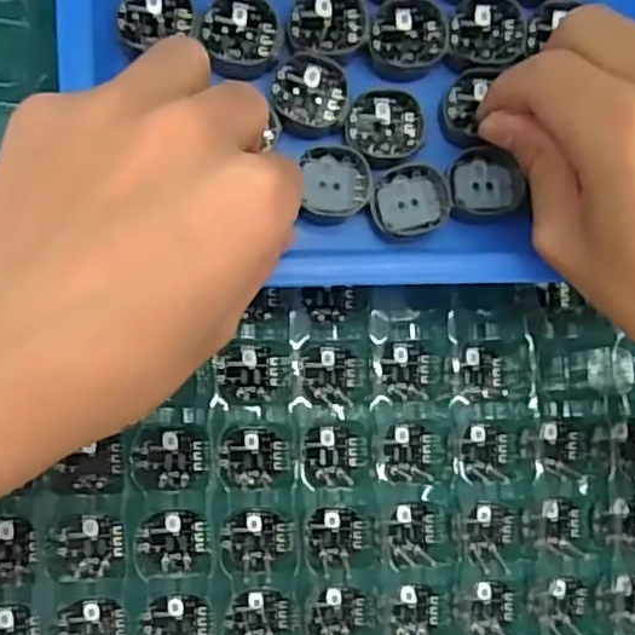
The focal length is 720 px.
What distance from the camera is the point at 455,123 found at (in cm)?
28.1

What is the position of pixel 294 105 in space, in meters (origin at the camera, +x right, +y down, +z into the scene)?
(-0.009, -0.074, 0.268)

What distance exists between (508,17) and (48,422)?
0.745ft

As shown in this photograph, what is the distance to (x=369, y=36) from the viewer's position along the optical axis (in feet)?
0.906

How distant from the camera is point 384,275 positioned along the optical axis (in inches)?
10.04

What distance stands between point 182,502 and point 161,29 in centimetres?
17.0

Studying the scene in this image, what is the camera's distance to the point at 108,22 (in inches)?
9.99

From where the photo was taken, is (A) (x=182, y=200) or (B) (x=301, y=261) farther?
(B) (x=301, y=261)

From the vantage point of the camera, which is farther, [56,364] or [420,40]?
[420,40]

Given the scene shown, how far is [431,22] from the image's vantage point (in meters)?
0.281

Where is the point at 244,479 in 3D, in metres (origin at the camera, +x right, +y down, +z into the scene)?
(-0.030, 0.065, 0.277)

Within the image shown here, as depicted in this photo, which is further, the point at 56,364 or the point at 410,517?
the point at 410,517

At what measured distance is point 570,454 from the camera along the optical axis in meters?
0.304

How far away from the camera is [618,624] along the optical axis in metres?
0.300

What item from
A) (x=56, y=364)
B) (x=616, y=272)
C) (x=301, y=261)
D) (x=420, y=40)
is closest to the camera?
(x=56, y=364)

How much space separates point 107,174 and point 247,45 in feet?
0.397

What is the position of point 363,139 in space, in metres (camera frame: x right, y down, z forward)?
(0.015, -0.063, 0.272)

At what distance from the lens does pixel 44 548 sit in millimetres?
257

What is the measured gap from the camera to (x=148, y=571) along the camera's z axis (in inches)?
10.46

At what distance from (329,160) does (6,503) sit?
0.172 m

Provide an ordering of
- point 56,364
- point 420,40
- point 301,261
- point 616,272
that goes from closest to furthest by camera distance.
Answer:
point 56,364 → point 616,272 → point 301,261 → point 420,40

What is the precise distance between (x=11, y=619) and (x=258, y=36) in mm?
231

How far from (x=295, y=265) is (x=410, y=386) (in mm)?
82
